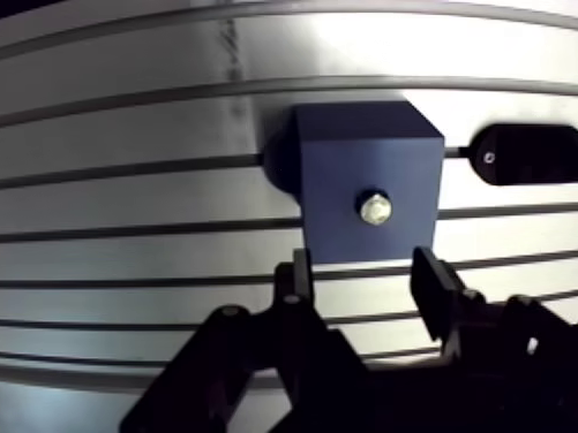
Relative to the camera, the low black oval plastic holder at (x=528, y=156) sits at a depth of 0.261 m.
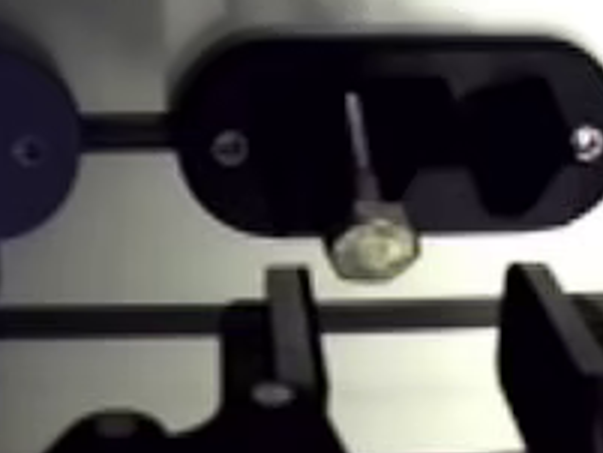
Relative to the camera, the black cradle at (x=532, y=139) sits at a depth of 0.231 m.
